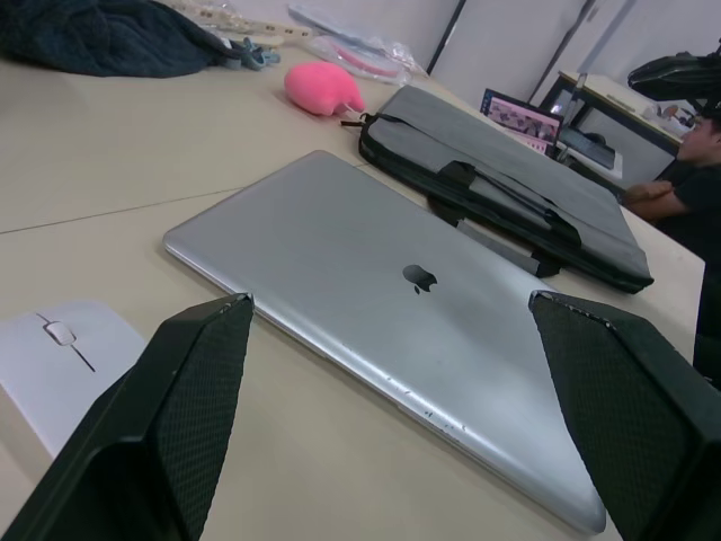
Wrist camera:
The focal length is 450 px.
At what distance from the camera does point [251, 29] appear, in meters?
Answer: 0.621 m
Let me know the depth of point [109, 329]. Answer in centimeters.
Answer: 22.4 cm
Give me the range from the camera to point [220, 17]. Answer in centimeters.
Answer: 57.8 cm
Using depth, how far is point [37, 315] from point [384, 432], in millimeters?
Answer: 192 mm
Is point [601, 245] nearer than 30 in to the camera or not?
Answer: yes
